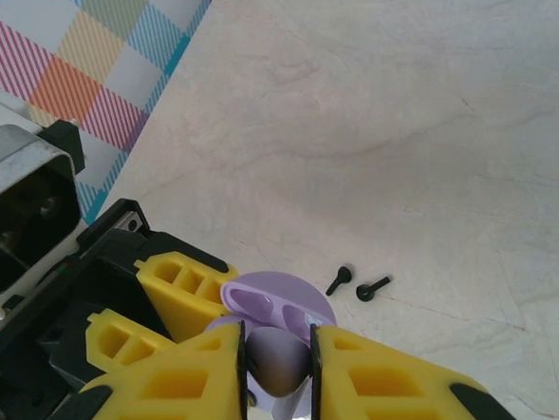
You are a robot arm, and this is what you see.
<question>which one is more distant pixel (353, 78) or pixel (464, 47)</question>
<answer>Pixel (353, 78).</answer>
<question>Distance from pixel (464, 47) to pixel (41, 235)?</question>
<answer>395mm.</answer>
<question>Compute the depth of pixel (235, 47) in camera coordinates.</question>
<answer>588mm.</answer>
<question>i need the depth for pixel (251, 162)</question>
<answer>481mm.</answer>
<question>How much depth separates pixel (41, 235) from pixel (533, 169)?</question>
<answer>168mm.</answer>
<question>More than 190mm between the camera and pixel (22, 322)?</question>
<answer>No.</answer>
